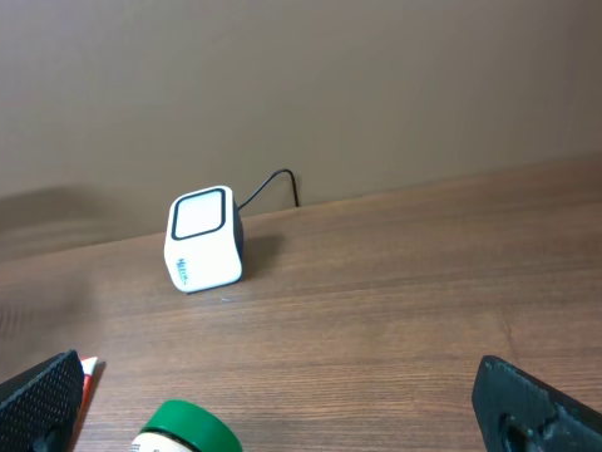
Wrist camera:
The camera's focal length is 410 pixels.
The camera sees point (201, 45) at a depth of 21 inches.
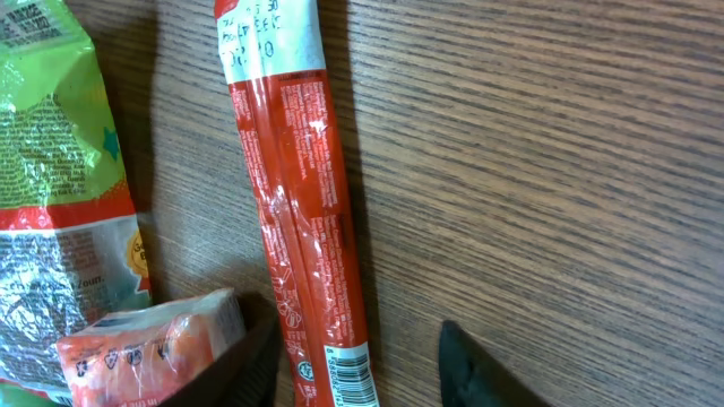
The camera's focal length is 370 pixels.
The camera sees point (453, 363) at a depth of 3 inches.
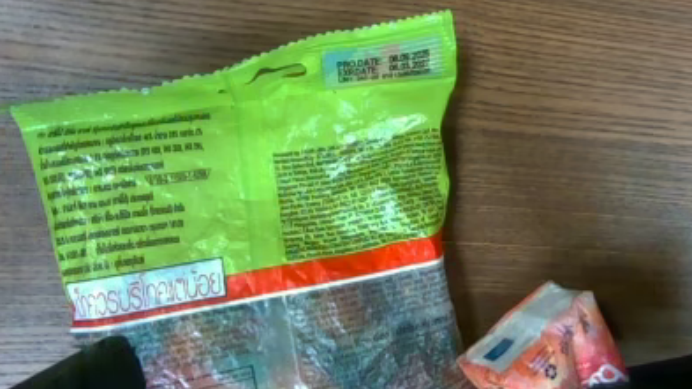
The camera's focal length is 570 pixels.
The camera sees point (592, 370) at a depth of 7 inches.
